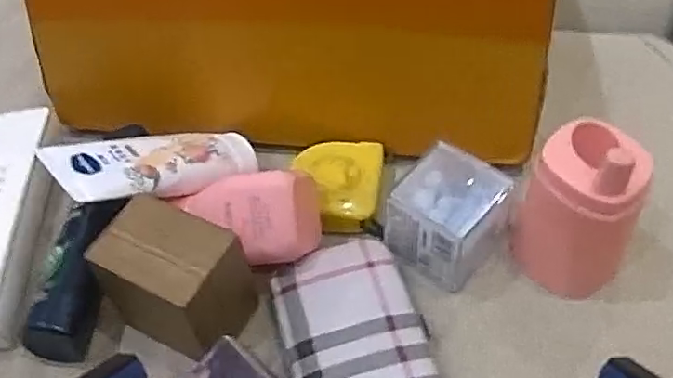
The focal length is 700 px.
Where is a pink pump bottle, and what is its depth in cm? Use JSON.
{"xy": [588, 180], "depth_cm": 29.0}
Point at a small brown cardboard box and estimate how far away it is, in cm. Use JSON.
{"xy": [176, 273], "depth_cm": 27.3}
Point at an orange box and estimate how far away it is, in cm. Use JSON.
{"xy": [269, 0], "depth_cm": 32.9}
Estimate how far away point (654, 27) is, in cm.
54.4
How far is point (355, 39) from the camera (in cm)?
33.8
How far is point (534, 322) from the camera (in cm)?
32.1
